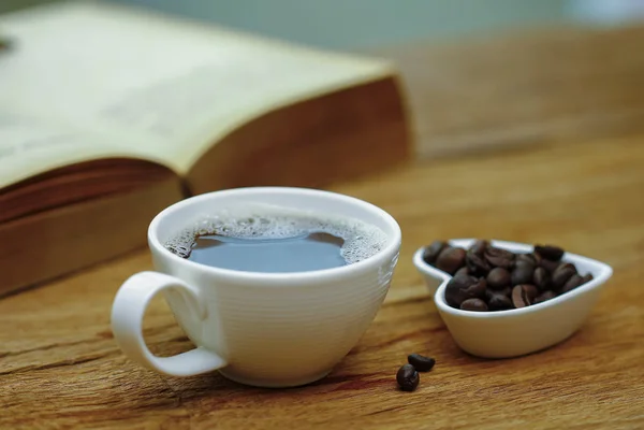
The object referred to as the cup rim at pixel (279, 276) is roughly nine centimetres long.
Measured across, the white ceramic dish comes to six centimetres.
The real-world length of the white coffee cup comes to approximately ten centimetres.
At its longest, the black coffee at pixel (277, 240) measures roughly eight centimetres.
